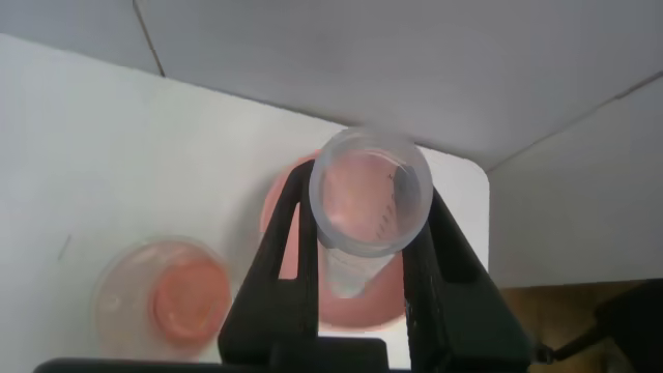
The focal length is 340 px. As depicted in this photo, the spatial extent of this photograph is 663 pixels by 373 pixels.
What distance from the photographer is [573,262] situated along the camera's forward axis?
413 millimetres

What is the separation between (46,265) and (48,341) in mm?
61

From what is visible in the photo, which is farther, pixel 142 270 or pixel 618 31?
pixel 142 270

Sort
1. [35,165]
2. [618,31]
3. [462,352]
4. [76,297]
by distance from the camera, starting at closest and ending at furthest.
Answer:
[462,352] < [618,31] < [76,297] < [35,165]

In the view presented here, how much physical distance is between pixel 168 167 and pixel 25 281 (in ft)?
0.476

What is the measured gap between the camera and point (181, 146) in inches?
13.25

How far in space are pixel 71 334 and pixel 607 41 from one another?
45.9 centimetres

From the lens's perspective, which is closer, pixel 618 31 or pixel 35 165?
pixel 618 31

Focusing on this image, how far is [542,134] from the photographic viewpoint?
34.3 centimetres

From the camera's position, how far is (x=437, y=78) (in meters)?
0.290

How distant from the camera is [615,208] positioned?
1.111 ft

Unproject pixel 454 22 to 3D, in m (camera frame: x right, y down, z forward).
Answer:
(0.088, -0.118, 0.236)

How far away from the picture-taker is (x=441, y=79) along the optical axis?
291 mm

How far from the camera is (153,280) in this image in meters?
0.293

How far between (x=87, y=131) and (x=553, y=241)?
0.543 metres

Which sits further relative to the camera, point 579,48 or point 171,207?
point 171,207

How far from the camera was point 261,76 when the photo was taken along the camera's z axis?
12.93 inches

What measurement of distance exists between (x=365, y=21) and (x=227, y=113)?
180 millimetres

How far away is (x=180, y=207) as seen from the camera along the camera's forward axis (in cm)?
31.8

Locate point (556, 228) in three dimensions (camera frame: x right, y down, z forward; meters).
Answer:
(0.280, 0.047, 0.410)

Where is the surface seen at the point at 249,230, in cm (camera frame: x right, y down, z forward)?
(-7.7, 3.9, 32.4)

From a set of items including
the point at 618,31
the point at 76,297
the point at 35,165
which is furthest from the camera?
the point at 35,165

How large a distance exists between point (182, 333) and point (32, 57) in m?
0.312
